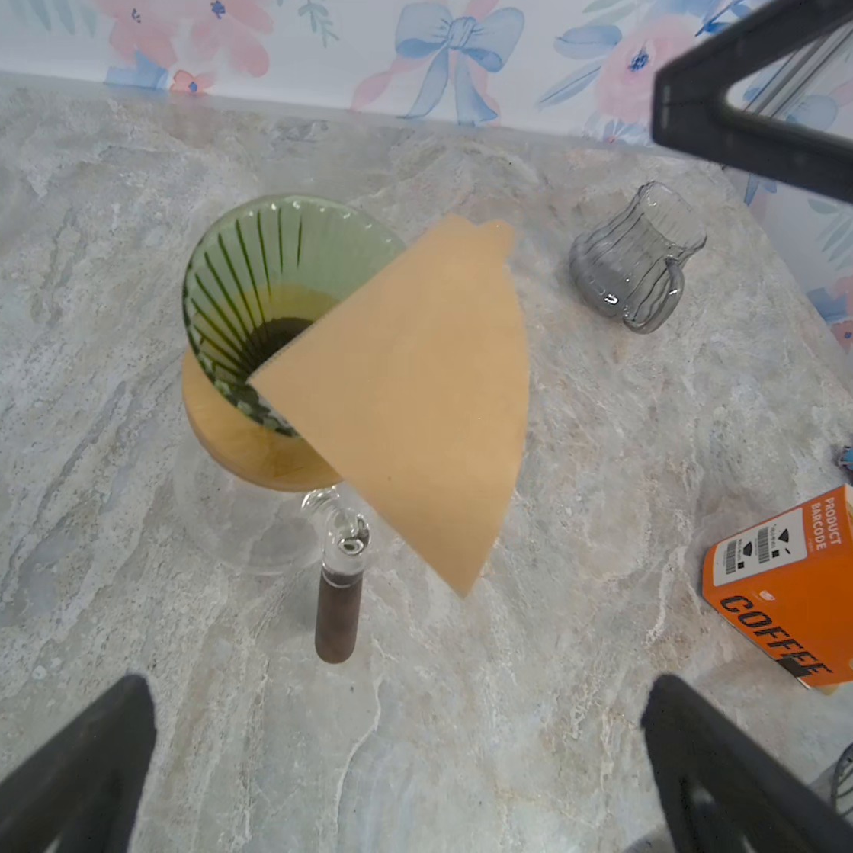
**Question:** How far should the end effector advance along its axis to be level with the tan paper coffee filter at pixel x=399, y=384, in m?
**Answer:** 0.092

